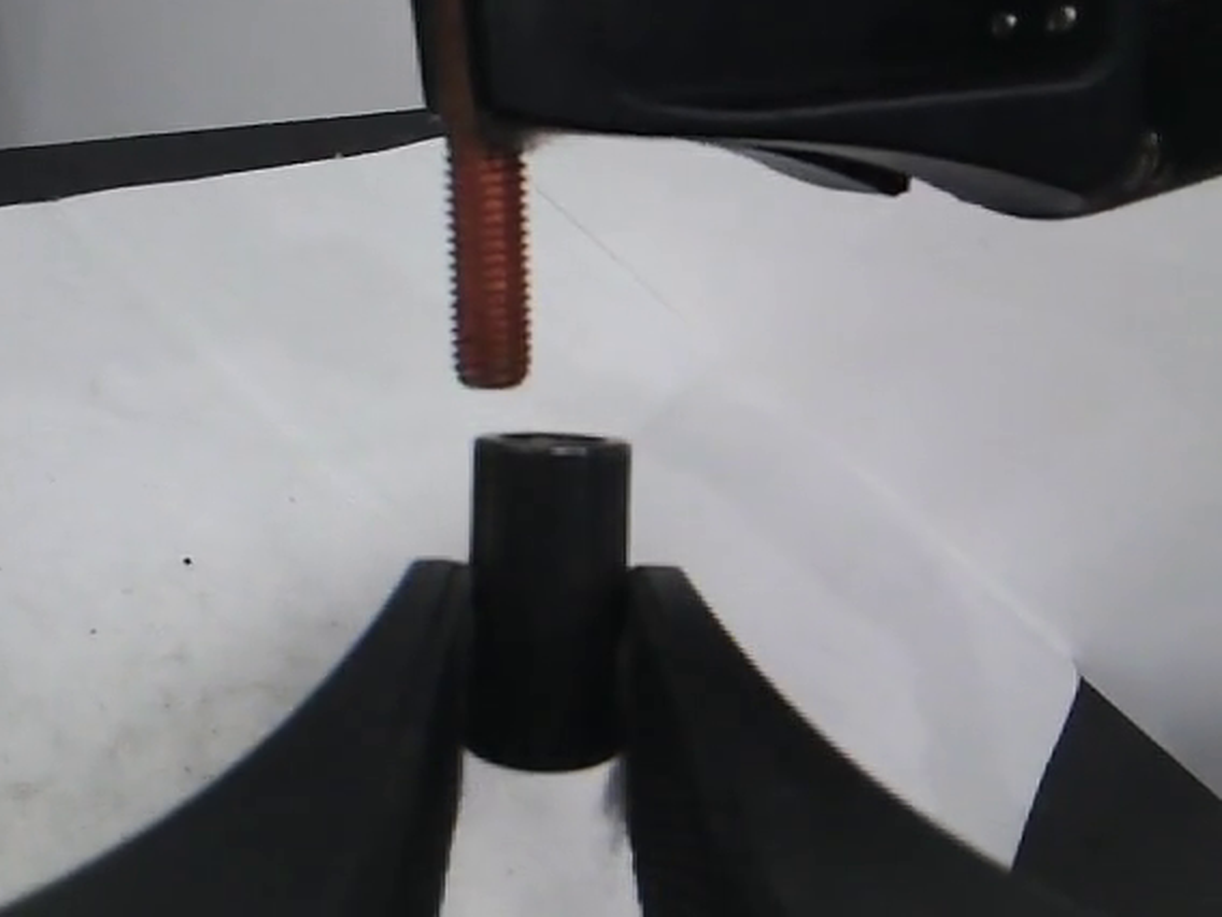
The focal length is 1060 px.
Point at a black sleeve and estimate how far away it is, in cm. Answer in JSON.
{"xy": [551, 511], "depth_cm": 11.1}
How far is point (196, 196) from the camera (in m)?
0.630
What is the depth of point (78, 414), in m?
0.473
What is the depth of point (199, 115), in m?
1.028
